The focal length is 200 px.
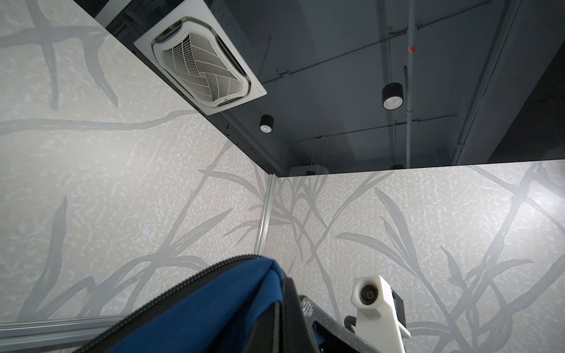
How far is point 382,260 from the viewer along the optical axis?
66.6cm

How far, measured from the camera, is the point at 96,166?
431mm

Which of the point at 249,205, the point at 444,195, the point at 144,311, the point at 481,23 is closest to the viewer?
the point at 144,311

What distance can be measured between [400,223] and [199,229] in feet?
2.23

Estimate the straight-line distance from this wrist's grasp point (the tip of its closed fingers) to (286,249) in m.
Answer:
0.79

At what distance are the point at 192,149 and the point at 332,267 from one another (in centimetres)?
62.5

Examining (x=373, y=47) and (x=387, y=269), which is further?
(x=373, y=47)

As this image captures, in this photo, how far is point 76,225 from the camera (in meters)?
0.40

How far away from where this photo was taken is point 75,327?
0.37 metres

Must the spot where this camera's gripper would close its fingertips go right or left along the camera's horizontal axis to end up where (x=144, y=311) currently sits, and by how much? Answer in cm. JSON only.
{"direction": "left", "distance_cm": 5.0}

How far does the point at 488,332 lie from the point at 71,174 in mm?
1021

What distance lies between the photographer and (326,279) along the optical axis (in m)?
0.72

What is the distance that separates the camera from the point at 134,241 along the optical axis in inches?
19.09

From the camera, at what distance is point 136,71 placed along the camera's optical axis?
19.84 inches

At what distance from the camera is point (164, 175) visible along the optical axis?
55.8 cm

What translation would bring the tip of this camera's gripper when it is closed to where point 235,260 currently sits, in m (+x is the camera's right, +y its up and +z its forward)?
(-0.021, 0.014, -0.001)

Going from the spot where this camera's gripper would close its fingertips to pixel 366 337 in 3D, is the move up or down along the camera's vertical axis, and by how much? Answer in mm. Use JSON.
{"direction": "down", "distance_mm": 89}

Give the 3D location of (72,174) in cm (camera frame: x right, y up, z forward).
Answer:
(-42.0, 0.2, 39.8)

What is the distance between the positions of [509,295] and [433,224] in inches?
8.41

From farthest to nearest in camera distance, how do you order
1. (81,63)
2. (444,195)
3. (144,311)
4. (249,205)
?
1. (249,205)
2. (444,195)
3. (81,63)
4. (144,311)

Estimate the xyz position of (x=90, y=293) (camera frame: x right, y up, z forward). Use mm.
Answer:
(-399, -229, 412)

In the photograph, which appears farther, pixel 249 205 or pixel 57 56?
pixel 249 205

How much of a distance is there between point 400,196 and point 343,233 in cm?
23.9

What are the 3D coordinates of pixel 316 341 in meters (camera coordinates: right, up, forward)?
(0.024, -0.106, 0.135)

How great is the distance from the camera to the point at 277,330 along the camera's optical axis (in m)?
0.06

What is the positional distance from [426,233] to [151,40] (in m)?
2.48

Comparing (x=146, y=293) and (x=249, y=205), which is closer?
(x=146, y=293)
